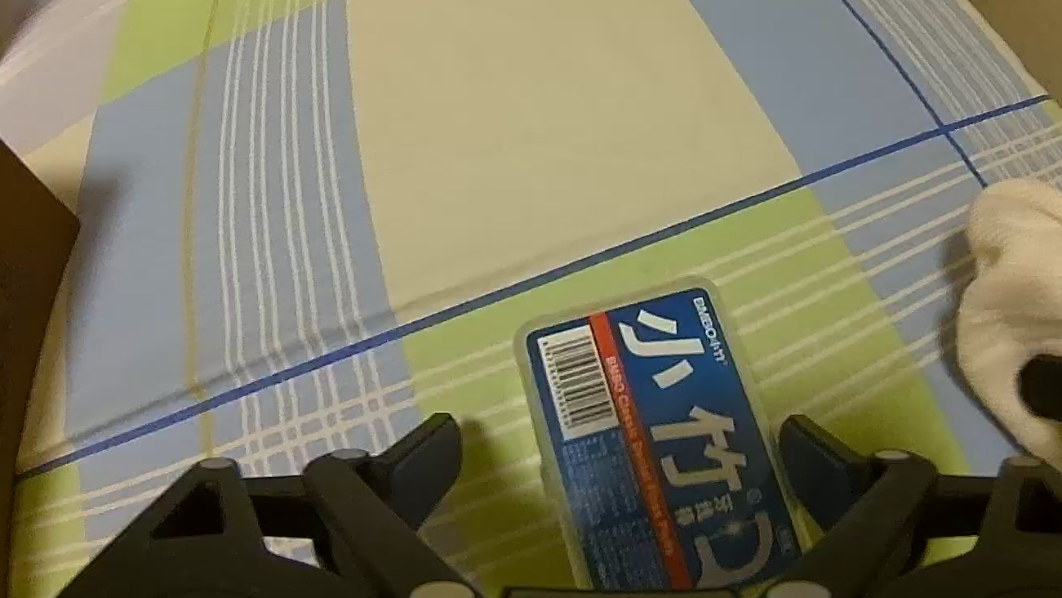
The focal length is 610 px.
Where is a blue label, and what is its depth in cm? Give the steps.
Pixel: (667, 471)
Edge pixels: (561, 481), (755, 423)
Size in pixels = √((755 - 561)² + (481 - 423)²) = 202 px
Physical size ≈ 4.7 cm
Depth = focal length × physical size / size in pixels = 610 × 4.7 / 202 = 14.2 cm
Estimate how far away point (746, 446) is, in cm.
13.6
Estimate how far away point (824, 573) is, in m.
0.064
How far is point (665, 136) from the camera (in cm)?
21.3
